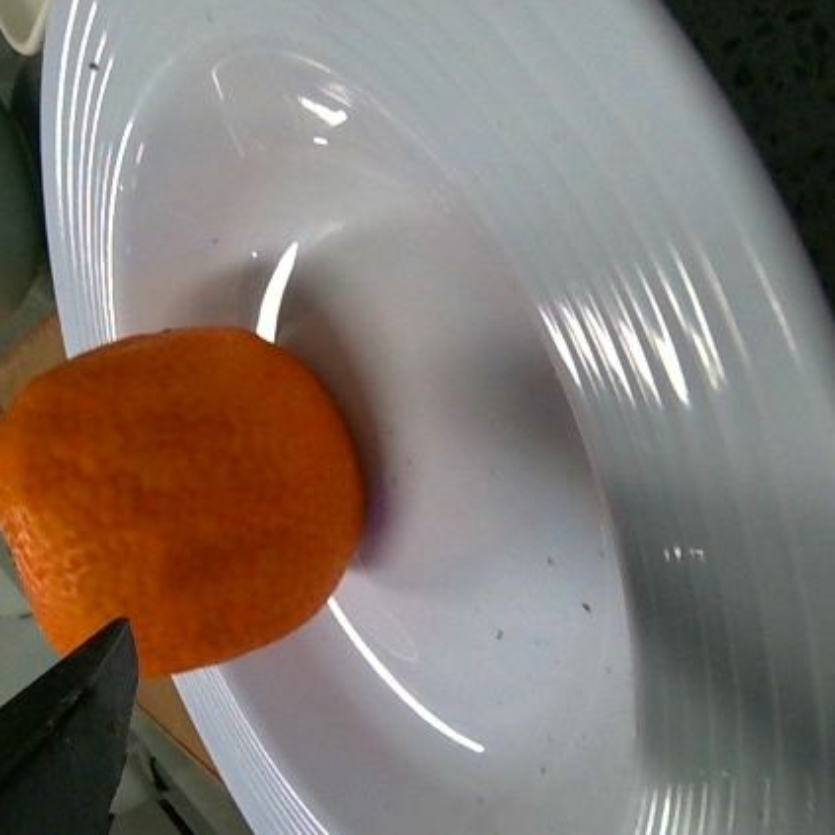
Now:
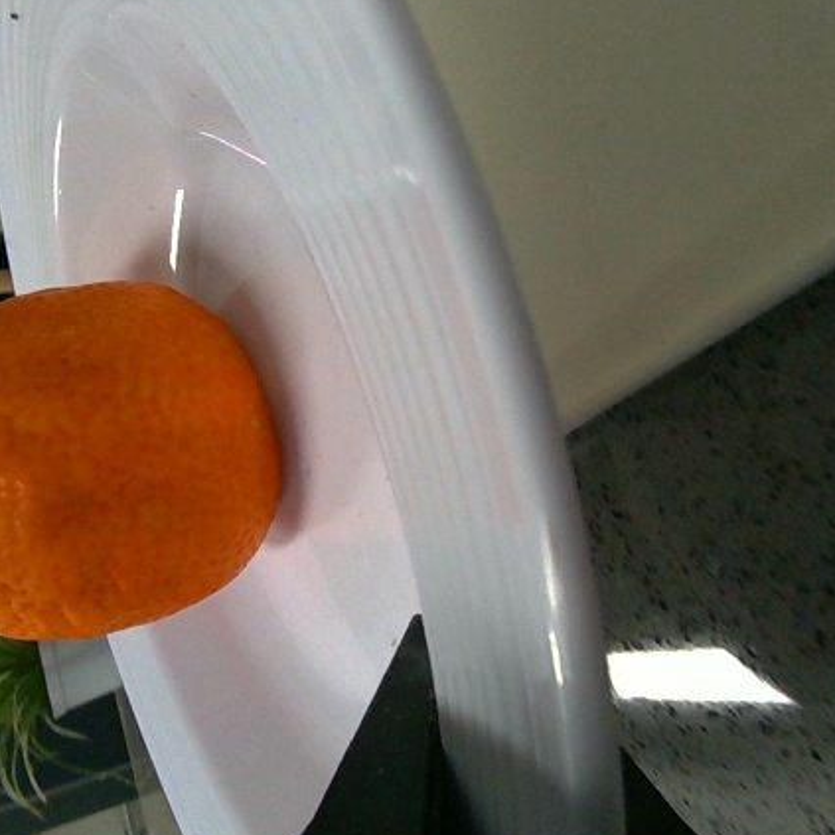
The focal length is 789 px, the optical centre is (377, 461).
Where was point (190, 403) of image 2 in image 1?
moved
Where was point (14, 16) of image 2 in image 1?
moved
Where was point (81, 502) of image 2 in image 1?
moved
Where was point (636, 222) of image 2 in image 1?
out of view
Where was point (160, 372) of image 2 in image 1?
moved
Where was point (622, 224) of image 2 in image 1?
out of view
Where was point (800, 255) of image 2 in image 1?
out of view
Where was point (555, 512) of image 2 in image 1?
moved
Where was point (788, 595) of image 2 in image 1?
moved
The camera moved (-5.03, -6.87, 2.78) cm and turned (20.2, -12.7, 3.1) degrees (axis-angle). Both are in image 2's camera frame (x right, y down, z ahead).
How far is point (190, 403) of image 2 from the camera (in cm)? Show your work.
Same point in image 1: it moved, so can't triangulate
Estimated depth ≈ 14.1 cm
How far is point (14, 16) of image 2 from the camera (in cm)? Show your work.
Same point in image 1: it moved, so can't triangulate
Estimated depth ≈ 13.8 cm
